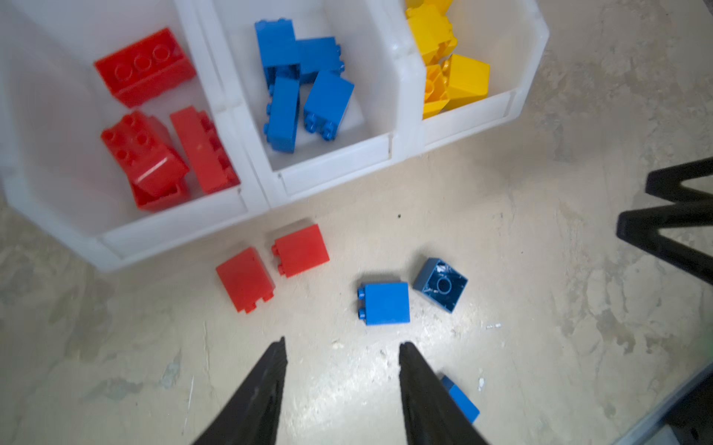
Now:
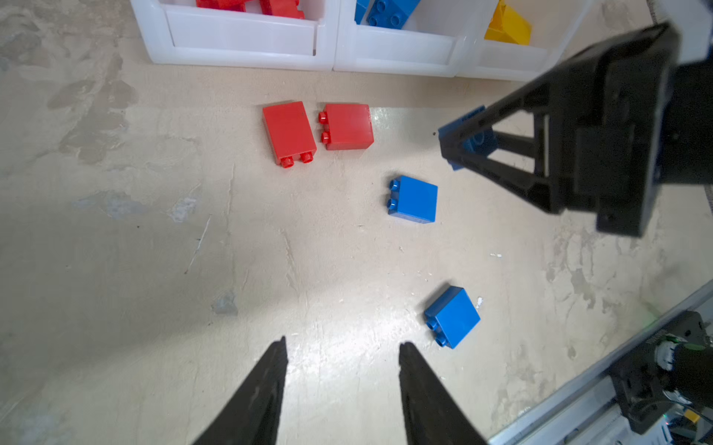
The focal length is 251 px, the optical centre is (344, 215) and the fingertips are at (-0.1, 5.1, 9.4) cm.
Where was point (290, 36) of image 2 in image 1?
[219, 208]
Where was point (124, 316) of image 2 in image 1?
out of view
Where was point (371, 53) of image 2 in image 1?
[303, 186]
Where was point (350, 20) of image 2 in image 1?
[269, 173]
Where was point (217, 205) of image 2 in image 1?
[197, 364]
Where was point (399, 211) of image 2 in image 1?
[369, 321]
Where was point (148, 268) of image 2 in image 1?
[151, 438]
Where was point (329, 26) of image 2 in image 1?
[250, 188]
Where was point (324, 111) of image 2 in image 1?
[274, 245]
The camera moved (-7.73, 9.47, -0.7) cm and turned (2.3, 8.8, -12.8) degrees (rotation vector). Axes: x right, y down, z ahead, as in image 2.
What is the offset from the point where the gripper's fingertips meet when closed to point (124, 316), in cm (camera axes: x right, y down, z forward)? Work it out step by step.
Same point in image 1: out of view, so can't triangulate
Depth by eye ≈ 15.7 cm
Right of the camera ≈ -13.8 cm
Down from the camera ≈ 6.0 cm
From the fingertips = (right, down, depth) - fingertips = (-13.8, 6.0, 15.7) - (-0.1, 5.1, 9.4) = (-13.7, 0.9, 6.3) cm
Between the fingers? no
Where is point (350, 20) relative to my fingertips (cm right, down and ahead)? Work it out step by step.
Same point in image 1: (269, 173)
Lens distortion: small
With the camera's turn undone = (269, 173) rotated by (-2.3, -8.8, 12.8) degrees = (237, 160)
Disparity in y = 160 - 20 = 140 px
Pixels from centre = 160 - 215 = -55 px
Depth = (focal length * move down - pixels from centre * move ahead) / disparity = (251 * 9.47 - (-55) * (-0.7)) / 140 = (2376.97 - 38.5) / 140 = 2338.47 / 140 = 16.7 cm
Right of the camera ≈ 0.4 cm
Down from the camera ≈ -12.2 cm
From the fingertips = (right, down, depth) - fingertips = (0.4, -12.2, 16.7) - (-0.1, 5.1, 9.4) = (0.5, -17.3, 7.3) cm
Between the fingers? no
